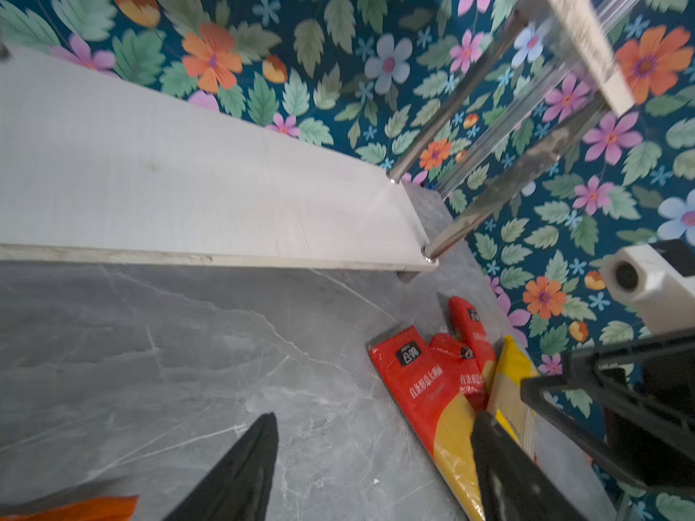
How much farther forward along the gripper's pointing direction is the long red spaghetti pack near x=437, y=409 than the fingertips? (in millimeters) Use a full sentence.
Only counting the approach direction, the long red spaghetti pack near x=437, y=409 is forward of the fingertip plane by 179 mm.
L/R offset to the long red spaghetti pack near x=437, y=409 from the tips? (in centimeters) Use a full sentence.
The lateral shift required before the jaws line up with the long red spaghetti pack near x=437, y=409 is 7.4 cm to the right.
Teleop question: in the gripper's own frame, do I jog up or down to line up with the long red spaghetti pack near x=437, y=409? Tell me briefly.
It's down in the gripper's frame.
